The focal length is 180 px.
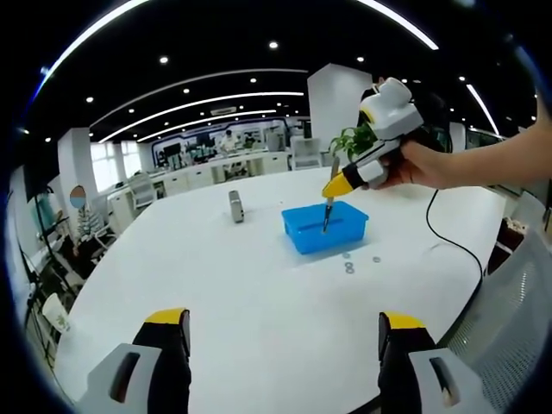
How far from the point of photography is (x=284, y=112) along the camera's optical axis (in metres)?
4.784

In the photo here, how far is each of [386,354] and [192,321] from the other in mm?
255

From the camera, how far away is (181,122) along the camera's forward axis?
4336mm

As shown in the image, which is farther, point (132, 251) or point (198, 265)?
point (132, 251)

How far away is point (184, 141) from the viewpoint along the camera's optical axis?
4.495 metres

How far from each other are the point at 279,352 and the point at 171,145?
615.7 cm

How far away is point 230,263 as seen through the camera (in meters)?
0.343

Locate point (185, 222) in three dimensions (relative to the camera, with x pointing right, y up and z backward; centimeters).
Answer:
(-33.9, 0.6, -54.9)

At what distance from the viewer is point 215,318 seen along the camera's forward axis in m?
0.224

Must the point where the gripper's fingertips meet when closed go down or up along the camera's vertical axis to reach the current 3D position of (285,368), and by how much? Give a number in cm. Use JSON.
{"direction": "down", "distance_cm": 10.2}

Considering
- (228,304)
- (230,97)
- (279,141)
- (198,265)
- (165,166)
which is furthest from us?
(165,166)

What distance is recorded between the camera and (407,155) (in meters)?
0.177

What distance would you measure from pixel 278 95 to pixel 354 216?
5.236 meters

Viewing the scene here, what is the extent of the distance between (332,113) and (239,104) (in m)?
3.127

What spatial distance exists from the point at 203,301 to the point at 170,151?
225.63 inches

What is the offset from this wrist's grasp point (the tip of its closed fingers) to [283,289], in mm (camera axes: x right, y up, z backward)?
(-8, -43, -158)

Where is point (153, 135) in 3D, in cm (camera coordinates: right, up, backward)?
(-427.0, 284.8, -415.6)

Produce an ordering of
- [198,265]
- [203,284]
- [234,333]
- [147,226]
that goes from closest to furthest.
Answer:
[234,333]
[203,284]
[198,265]
[147,226]

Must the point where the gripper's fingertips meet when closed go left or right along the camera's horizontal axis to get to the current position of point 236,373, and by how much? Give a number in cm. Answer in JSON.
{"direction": "left", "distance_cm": 6.0}

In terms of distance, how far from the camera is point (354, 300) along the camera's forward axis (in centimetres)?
23.7

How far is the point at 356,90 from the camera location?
223.5cm

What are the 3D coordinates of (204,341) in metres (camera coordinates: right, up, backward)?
(-0.108, -0.155, -0.187)

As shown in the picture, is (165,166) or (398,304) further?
(165,166)

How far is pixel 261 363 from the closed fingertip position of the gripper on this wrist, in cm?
11.6

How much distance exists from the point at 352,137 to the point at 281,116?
5109 millimetres

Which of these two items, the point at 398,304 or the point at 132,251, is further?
the point at 132,251

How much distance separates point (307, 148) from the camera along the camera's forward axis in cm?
283.1
